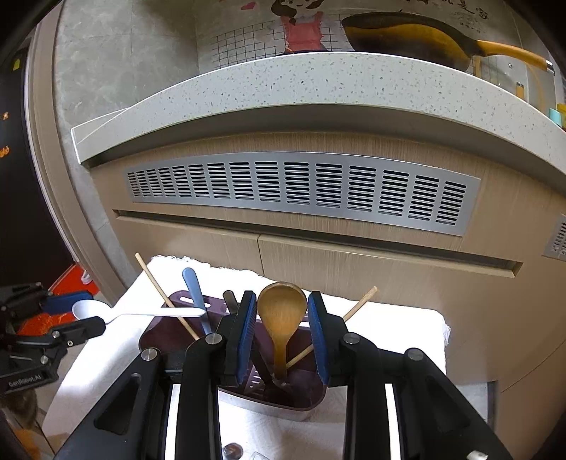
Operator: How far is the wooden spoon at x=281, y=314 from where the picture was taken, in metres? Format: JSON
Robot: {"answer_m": 0.13}
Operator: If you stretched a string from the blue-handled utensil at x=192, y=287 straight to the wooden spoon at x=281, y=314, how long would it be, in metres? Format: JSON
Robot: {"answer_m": 0.12}
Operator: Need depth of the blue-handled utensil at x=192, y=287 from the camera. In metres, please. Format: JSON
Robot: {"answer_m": 0.20}
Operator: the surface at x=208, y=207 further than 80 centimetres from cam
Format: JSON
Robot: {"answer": false}
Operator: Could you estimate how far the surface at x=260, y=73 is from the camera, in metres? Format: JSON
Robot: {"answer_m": 0.17}
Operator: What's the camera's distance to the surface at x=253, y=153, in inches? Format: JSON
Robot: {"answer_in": 10}
